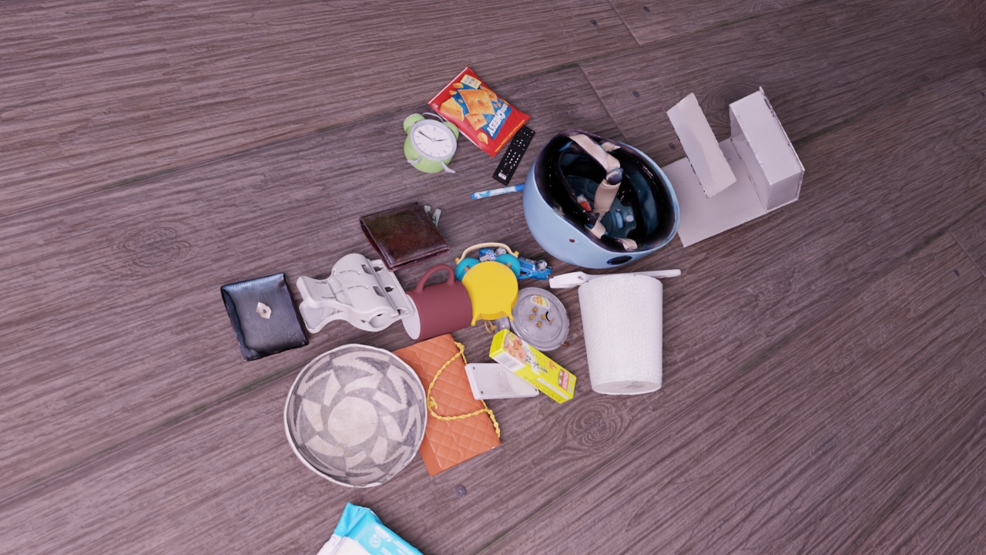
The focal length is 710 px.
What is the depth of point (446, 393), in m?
0.951
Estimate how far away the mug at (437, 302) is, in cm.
101.5
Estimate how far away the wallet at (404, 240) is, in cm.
105.4
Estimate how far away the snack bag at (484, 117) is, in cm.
123.4
